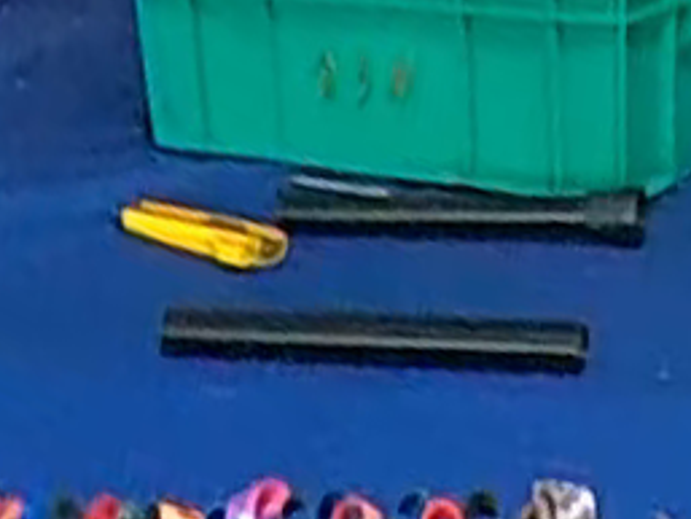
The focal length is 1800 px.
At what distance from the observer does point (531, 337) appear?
2.880ft

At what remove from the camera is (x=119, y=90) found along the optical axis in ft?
4.24

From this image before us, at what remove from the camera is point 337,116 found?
3.941 ft

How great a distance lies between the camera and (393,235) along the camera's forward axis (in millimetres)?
1077

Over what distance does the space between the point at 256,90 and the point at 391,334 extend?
1.236 ft

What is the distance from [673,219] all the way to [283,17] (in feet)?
0.96

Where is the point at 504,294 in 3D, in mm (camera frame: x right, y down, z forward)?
(94, 21, 1059)

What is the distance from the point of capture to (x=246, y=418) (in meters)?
0.94

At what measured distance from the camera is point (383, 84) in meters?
1.17

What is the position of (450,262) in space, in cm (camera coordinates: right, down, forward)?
(6.3, 0.2, 106.5)

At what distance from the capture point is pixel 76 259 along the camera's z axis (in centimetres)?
100.1

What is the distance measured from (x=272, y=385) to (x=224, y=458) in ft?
0.22

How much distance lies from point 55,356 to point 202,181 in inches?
13.02

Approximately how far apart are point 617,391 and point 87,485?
300mm

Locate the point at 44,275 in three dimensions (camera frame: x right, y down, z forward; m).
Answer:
(-0.158, 0.009, 0.963)

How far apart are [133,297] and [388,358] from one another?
0.15 m

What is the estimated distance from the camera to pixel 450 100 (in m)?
1.14

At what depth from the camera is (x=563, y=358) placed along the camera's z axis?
0.87 meters
